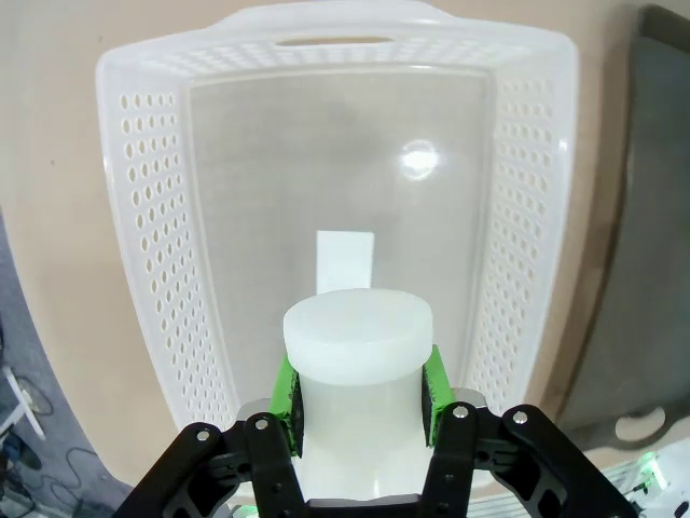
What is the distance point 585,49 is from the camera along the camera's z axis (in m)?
0.191

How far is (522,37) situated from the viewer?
132 millimetres

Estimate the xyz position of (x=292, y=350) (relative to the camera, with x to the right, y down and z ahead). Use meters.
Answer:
(-0.017, 0.028, 0.126)

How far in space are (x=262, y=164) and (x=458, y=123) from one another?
0.389ft

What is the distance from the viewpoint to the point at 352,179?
22.8cm

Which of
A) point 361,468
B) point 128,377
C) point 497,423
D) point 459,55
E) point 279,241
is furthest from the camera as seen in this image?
point 128,377

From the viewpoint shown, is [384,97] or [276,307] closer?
[384,97]

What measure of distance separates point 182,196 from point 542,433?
0.712 ft

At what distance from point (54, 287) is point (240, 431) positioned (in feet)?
0.852

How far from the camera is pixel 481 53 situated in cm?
16.4

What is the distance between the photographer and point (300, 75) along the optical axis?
8.01 inches

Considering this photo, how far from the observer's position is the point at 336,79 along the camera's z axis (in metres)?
0.205

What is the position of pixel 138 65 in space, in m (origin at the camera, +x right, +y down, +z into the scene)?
(-0.095, -0.091, 0.147)

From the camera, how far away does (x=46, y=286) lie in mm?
258

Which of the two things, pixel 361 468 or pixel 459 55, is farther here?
pixel 459 55

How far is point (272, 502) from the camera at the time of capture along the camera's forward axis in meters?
0.074

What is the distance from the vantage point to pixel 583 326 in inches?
10.58

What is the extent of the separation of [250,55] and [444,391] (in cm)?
16.6

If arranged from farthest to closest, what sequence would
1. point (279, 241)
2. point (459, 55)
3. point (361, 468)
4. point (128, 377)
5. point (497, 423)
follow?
point (128, 377) > point (279, 241) > point (459, 55) > point (361, 468) > point (497, 423)

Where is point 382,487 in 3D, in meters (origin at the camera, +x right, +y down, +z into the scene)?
(0.014, 0.084, 0.132)

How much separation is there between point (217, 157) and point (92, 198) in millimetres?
100

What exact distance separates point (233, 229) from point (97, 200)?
0.103 meters

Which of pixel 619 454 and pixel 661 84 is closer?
pixel 661 84
